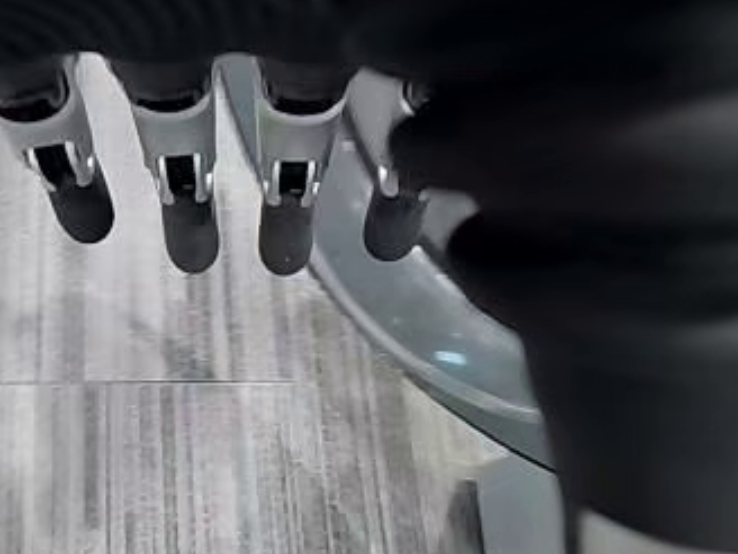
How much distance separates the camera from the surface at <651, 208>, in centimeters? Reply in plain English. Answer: The depth of the surface at <651, 208> is 5.9 cm.
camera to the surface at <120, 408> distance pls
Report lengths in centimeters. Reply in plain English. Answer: From the viewpoint of this photo, the surface at <120, 408> is 59.7 cm away.
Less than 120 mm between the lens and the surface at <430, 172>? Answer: yep
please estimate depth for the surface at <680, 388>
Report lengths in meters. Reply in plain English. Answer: Along the camera's viewing axis, the surface at <680, 388> is 0.067 m out.
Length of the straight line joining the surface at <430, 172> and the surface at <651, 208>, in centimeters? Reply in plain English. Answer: distance from the surface at <430, 172> to the surface at <651, 208> is roughly 2.2 cm
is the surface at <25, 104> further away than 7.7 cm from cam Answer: yep
